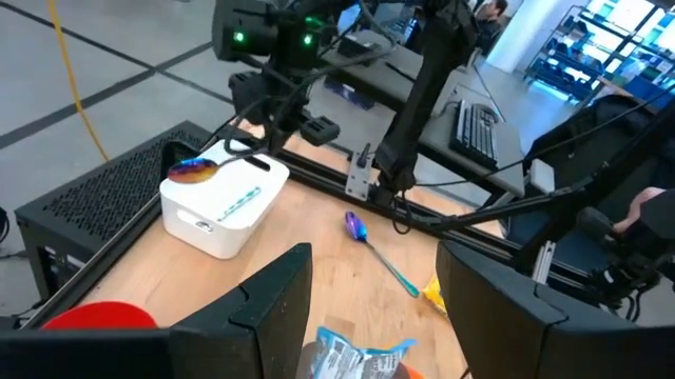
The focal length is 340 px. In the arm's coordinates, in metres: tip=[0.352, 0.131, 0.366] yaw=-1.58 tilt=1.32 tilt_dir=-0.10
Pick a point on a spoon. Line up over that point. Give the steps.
Spoon: at (206, 167)
Spot straight below the gripper: below the picture
Error right in the picture ≈ -0.132 m
Error up in the picture ≈ 0.332 m
Picture right, in the arm's axes = (cos(yaw), sin(yaw)) = (cos(-1.58), sin(-1.58)) = (-0.009, -1.000)
Picture up, in the arm's axes = (-sin(yaw), cos(yaw)) = (1.000, -0.009)
Move = error right × picture right + error up × picture up = -0.132 × (-0.009, -1.000) + 0.332 × (1.000, -0.009) = (0.333, 0.129) m
New position = tip + move = (0.352, 0.131) + (0.333, 0.129) = (0.685, 0.260) m
Length of the move = √(0.333² + 0.129²) = 0.357 m
Lined up before the move (within 0.02 m)? 0.357 ≥ 0.02, so no
